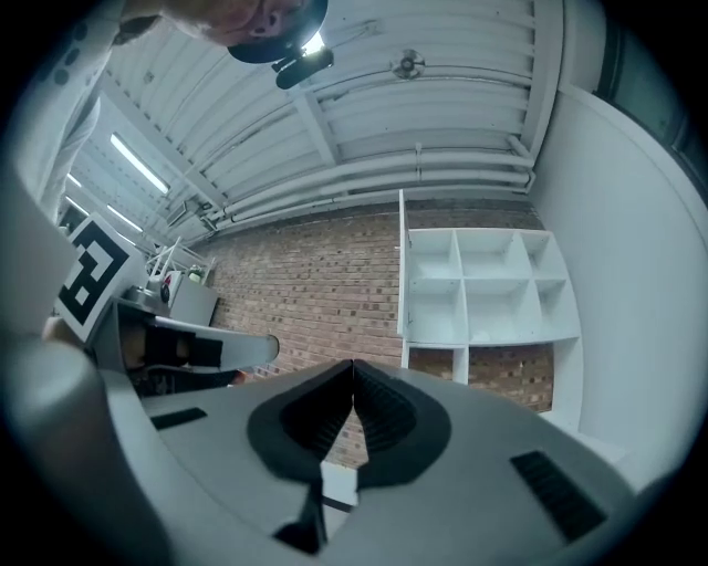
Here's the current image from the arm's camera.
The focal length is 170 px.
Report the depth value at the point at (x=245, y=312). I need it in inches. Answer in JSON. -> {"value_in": 58.8}
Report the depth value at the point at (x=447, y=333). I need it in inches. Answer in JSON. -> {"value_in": 33.7}
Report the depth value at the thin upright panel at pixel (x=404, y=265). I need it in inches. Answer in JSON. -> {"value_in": 22.2}
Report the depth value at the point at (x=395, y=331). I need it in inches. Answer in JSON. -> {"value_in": 40.9}
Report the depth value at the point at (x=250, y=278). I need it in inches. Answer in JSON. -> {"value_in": 65.6}
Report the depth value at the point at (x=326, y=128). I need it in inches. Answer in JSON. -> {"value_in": 45.4}
